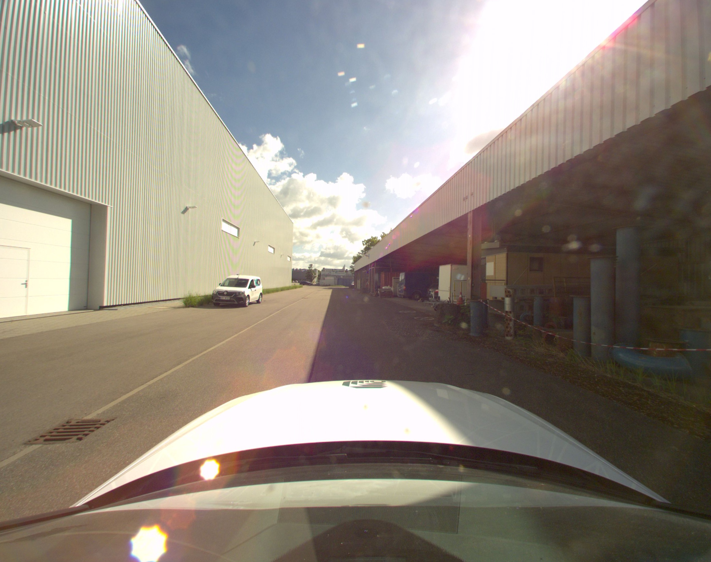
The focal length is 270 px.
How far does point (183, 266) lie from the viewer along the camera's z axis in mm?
17226

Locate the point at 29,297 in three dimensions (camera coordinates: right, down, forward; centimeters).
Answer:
(-1131, 61, 908)

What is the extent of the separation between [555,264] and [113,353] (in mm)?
13857

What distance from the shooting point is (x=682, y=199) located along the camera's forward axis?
9.94 meters

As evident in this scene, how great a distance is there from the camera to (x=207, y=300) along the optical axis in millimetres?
15191

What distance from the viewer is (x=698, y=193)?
9.70 meters

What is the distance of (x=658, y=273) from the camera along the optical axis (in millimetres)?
10789

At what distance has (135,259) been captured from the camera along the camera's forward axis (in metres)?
13.0

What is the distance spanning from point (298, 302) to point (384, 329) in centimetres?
1270

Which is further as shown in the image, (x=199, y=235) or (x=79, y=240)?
(x=199, y=235)

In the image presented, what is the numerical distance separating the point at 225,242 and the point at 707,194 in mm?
28161

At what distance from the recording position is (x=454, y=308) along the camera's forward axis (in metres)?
8.67

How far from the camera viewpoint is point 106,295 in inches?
448

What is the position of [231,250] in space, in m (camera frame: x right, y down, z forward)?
(-12.14, -2.67, 25.10)

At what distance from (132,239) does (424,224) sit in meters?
14.3

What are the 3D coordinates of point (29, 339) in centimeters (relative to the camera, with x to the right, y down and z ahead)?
(-767, 138, 616)

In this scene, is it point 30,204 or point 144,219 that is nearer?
point 30,204

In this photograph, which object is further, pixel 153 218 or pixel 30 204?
pixel 153 218

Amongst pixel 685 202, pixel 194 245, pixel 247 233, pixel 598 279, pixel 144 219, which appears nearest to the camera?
pixel 598 279

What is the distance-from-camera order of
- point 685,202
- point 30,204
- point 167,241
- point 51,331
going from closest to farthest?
point 51,331
point 30,204
point 685,202
point 167,241

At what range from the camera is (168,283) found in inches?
614

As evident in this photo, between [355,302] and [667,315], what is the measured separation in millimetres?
16186

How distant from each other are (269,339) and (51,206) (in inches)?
395
